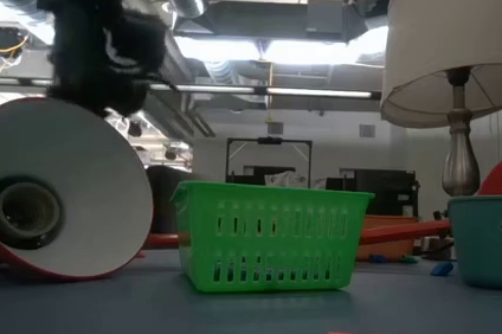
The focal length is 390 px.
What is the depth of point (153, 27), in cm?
53.5
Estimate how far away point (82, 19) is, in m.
0.48
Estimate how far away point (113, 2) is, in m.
0.50
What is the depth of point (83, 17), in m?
0.48
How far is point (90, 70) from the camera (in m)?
0.42
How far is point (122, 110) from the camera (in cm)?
55.1
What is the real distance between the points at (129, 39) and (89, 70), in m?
0.12
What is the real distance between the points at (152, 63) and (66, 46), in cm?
11.2
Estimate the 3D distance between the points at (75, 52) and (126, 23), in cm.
8.0
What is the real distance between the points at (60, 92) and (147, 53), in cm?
12.2
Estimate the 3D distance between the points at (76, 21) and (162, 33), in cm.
10.6
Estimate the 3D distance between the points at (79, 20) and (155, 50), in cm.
9.4
